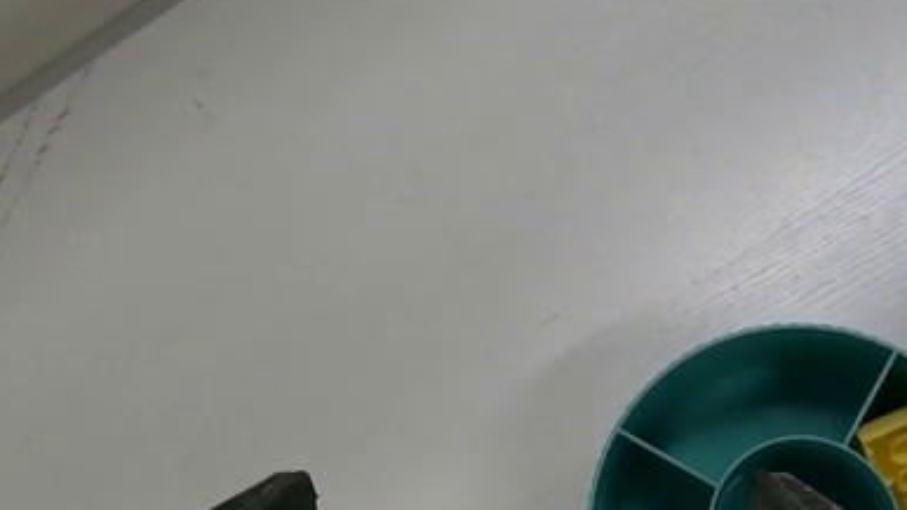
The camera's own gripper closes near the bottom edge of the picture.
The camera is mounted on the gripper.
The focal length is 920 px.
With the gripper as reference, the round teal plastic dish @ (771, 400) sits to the right.
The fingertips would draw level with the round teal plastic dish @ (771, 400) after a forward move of 6.5 inches.
